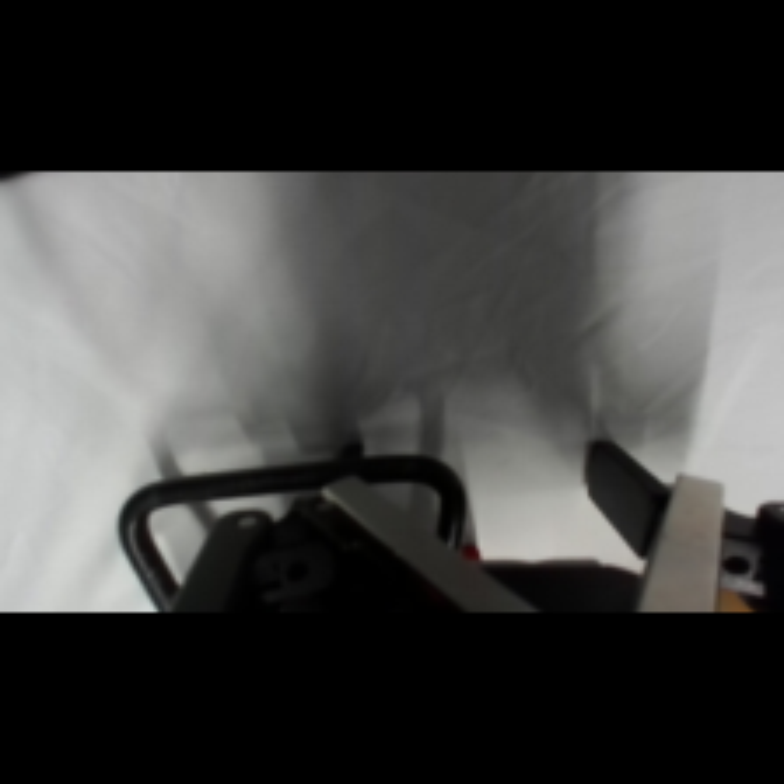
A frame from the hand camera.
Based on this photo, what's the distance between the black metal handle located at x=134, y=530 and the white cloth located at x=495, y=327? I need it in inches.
5.4 inches
